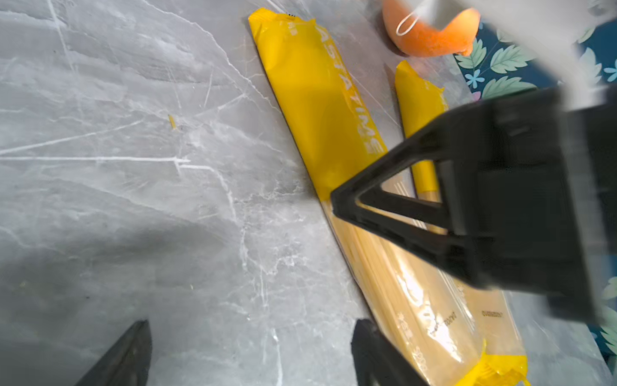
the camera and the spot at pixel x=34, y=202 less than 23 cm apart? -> yes
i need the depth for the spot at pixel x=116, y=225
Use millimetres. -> about 123 mm
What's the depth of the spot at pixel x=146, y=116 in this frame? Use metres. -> about 0.148 m
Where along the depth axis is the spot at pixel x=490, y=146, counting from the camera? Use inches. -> about 4.4 in
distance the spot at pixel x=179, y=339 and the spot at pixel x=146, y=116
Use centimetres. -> about 11.1 cm
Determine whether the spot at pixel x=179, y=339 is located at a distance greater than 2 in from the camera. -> yes
